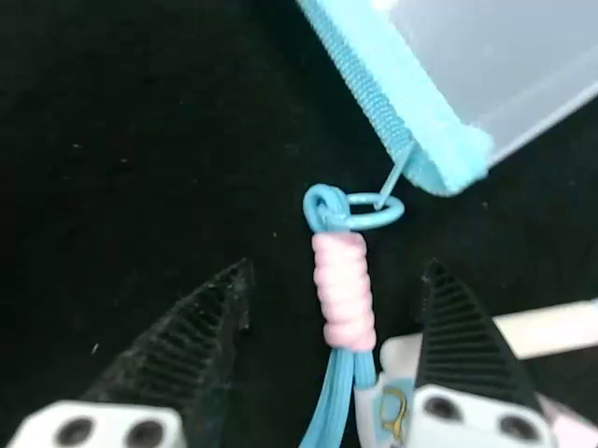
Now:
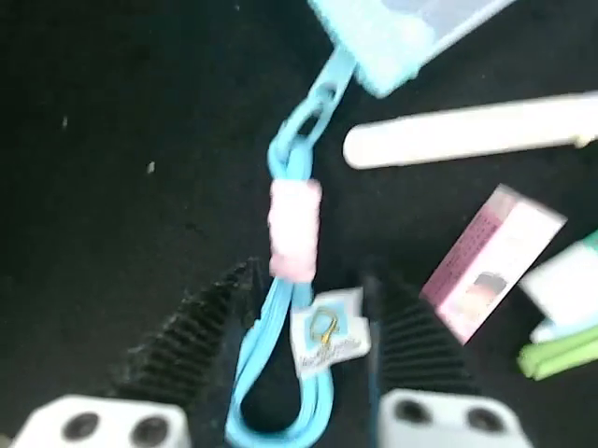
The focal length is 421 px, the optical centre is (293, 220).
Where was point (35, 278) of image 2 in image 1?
out of view
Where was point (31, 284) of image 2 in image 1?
out of view
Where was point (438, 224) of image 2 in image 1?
hidden
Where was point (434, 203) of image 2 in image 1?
hidden
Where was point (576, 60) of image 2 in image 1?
[583, 270]
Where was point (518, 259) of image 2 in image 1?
out of view
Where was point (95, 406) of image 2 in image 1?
on the gripper
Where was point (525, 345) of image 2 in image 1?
out of view
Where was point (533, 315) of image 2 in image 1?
out of view
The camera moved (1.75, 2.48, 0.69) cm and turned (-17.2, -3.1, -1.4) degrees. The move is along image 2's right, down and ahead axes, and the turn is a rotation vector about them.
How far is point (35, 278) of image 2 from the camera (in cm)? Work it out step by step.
Same point in image 1: out of view, so can't triangulate
Depth: about 15.0 cm
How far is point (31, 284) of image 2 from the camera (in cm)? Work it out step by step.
Same point in image 1: out of view, so can't triangulate
Depth: about 15.1 cm
